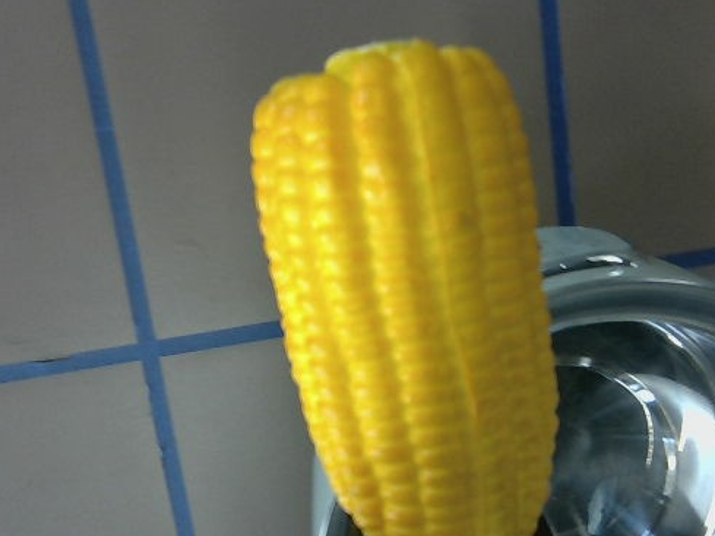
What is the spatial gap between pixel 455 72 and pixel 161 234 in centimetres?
29.0

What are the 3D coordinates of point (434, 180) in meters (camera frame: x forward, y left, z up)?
(0.103, -0.012, 0.013)

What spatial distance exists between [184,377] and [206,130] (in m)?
0.136

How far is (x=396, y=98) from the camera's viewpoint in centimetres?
10.4

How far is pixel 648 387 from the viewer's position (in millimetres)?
304

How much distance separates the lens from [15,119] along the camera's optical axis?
14.27 inches

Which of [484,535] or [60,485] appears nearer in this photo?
[484,535]

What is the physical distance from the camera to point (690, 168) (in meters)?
0.368

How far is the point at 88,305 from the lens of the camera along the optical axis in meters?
0.375

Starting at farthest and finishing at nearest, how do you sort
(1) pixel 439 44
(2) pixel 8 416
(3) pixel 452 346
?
(2) pixel 8 416 → (1) pixel 439 44 → (3) pixel 452 346

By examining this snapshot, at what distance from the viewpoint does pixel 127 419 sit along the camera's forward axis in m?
0.384

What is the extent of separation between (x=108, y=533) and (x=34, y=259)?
0.162m

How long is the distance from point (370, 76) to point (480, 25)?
278 millimetres

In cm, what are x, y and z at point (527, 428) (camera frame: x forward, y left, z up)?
(11.6, -3.0, -2.8)

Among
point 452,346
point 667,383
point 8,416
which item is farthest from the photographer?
point 8,416

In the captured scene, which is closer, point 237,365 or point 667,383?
point 667,383

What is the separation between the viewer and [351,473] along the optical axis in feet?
0.384

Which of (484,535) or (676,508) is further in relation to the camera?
(676,508)

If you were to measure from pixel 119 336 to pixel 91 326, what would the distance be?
0.052 ft

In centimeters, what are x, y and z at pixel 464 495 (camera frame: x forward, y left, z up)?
(11.2, -1.8, -3.9)

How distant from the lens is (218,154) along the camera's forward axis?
0.365 metres

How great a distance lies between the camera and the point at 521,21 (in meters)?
0.357

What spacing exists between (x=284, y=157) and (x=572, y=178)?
0.957 ft
